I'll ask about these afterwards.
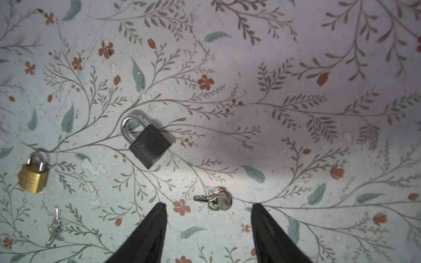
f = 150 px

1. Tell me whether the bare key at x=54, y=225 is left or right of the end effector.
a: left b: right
a: left
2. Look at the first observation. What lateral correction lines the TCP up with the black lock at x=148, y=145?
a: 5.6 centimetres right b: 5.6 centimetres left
b: 5.6 centimetres left
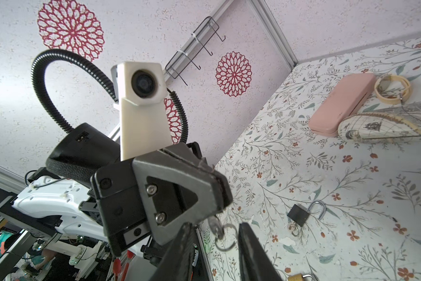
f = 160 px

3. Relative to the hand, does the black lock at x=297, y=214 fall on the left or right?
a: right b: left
a: right
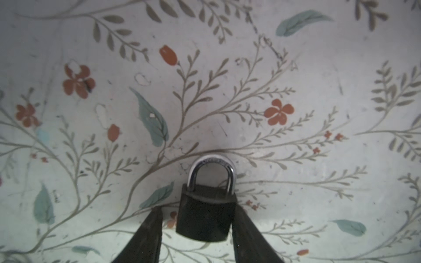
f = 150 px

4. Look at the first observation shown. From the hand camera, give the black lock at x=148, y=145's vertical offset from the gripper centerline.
1.0 centimetres up
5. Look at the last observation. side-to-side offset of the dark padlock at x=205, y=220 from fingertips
0.5 centimetres right
